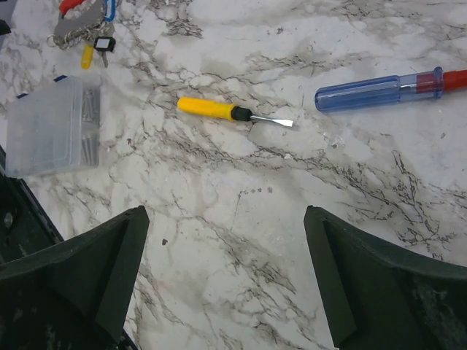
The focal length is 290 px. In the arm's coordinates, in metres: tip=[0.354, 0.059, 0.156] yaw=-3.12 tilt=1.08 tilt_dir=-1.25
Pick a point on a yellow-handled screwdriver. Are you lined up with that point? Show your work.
Yellow-handled screwdriver: pixel (203, 107)
Going straight down, the gripper lands at: (302, 213)
Gap right in the picture ≈ -0.102 m
Gap up in the picture ≈ 0.120 m
Picture right, in the arm's axes = (cos(yaw), sin(yaw)) = (cos(-3.12), sin(-3.12)) = (-1.000, -0.022)
Picture up, in the arm's axes = (-sin(yaw), cos(yaw)) = (0.022, -1.000)
Move = gap right × picture right + gap up × picture up = -0.102 × (-1.000, -0.022) + 0.120 × (0.022, -1.000) = (0.105, -0.118) m
Target = tip + move = (0.354, 0.059) + (0.105, -0.118) = (0.459, -0.059) m
Distance to move = √(0.105² + (-0.118)²) = 0.158 m
Lined up (within 0.02 m)? 0.158 ≥ 0.02, so no
